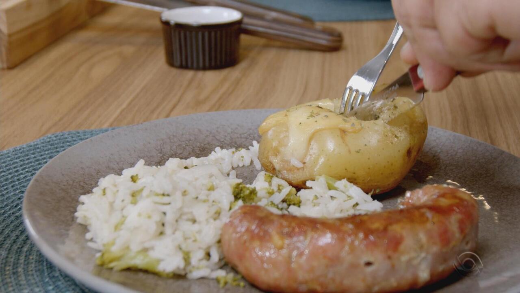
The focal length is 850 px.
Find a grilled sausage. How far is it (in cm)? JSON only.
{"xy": [354, 245], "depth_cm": 38.4}
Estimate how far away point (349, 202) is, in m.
0.45
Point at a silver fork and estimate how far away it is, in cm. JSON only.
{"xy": [369, 75], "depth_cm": 51.1}
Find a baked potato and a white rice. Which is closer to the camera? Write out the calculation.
Baked potato: pixel (344, 143), depth: about 47.1 cm
White rice: pixel (195, 208), depth: about 42.5 cm
Compare the depths: 42.5 < 47.1
Answer: white rice
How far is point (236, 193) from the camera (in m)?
0.44
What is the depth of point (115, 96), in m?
0.68
